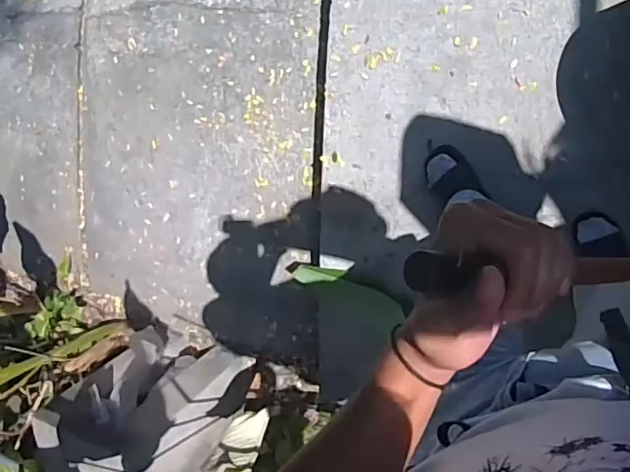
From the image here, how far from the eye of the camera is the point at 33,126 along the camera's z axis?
210.3cm

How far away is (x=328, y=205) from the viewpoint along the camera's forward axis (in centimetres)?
157.2

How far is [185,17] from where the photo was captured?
70.14 inches

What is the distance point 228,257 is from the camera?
1.941 meters

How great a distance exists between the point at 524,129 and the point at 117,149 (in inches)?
53.55

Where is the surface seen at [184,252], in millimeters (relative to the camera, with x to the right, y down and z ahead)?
(-440, 60, 1984)

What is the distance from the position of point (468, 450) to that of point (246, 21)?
1.530 meters

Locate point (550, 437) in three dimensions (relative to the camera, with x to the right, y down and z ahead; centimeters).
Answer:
(16.0, 14.8, 38.6)

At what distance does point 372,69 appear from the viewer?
144.4 centimetres

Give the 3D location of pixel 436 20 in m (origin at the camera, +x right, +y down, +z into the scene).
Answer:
(0.288, -0.524, 1.368)

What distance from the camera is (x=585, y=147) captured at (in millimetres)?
1289

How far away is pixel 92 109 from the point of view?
2000 millimetres

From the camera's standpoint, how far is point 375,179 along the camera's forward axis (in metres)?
1.487

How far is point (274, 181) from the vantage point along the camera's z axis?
1791 millimetres

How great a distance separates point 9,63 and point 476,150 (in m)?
1.845
